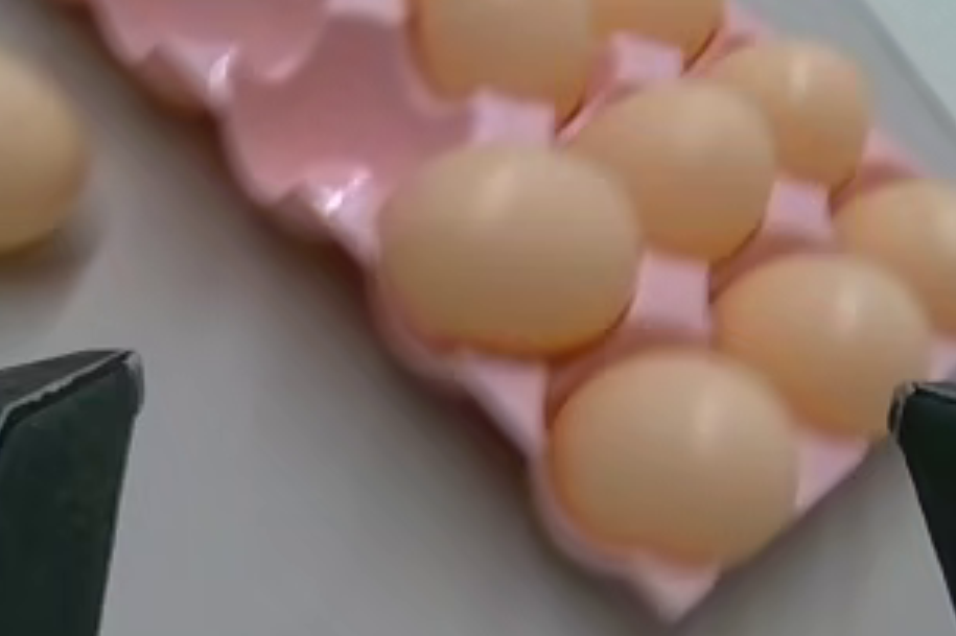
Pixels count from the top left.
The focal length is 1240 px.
| the tan-orange egg at (506, 242) breadth | 2 inches. |
| the tan-orange egg at (506, 242) depth estimate | 8 inches. |
